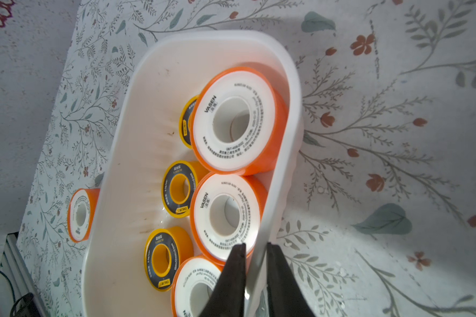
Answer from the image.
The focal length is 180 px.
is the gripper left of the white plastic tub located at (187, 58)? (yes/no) No
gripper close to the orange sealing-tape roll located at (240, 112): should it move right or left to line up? left
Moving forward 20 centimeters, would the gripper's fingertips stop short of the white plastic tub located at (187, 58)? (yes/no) No
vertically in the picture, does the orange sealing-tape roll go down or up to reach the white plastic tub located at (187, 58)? up
